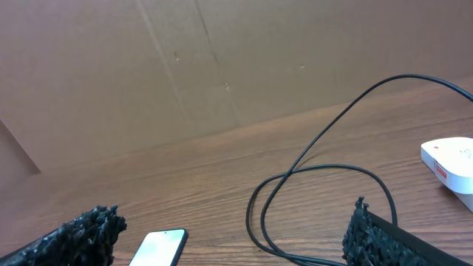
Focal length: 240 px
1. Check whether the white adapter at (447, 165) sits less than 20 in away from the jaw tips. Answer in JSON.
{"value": true}
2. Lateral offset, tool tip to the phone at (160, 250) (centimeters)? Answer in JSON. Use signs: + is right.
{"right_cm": -10.8}
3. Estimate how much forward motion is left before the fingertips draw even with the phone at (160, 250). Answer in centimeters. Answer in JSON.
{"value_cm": 16.9}
